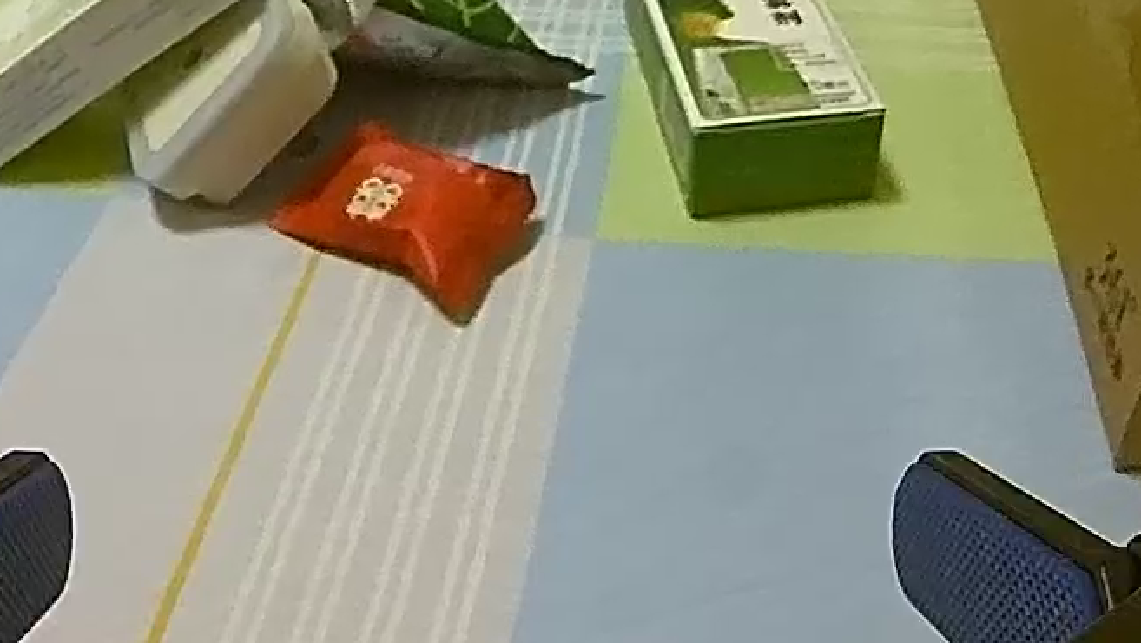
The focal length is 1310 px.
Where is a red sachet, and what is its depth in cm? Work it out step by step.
Location: (405, 205)
Endpoints: (379, 268), (438, 150)
Size in the image = sqrt((438 - 379)^2 + (268 - 150)^2) = 132 px
True size: about 3.6 cm
Distance from the camera = focal length * true size / size in the image = 1310 * 3.6 / 132 = 35.7 cm
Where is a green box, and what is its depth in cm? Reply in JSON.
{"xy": [751, 75], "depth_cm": 36.6}
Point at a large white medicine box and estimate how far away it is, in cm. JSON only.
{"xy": [99, 25], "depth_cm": 36.5}
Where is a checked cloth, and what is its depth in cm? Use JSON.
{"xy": [297, 477], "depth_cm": 30.0}
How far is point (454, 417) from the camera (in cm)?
31.3
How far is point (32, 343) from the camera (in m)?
0.340
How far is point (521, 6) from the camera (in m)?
0.467
